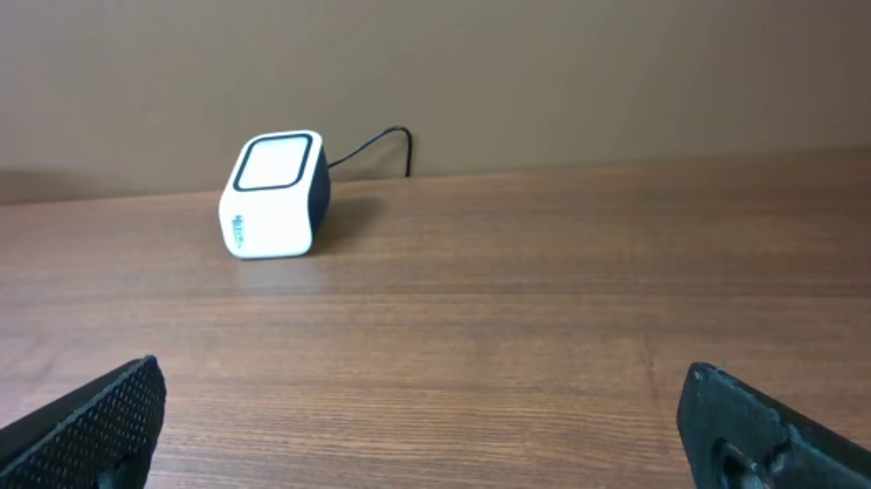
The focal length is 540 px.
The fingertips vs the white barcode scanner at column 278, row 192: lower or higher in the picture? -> lower
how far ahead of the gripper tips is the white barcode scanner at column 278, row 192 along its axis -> around 0.384 m
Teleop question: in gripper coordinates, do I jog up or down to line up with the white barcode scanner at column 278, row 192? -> down
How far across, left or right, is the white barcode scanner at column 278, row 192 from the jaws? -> left by 0.137 m
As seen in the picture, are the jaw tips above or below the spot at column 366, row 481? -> above
